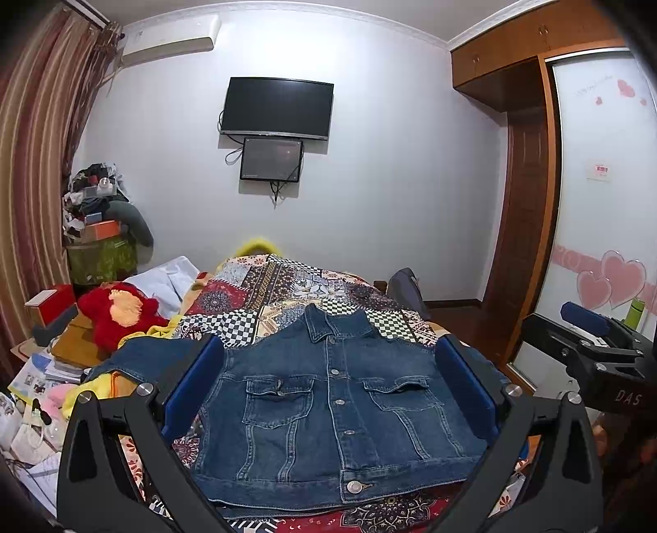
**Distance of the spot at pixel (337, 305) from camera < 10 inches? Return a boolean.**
False

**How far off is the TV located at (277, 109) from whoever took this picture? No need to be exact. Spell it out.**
Fifty-eight inches

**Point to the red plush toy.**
(119, 315)

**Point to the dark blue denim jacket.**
(332, 414)

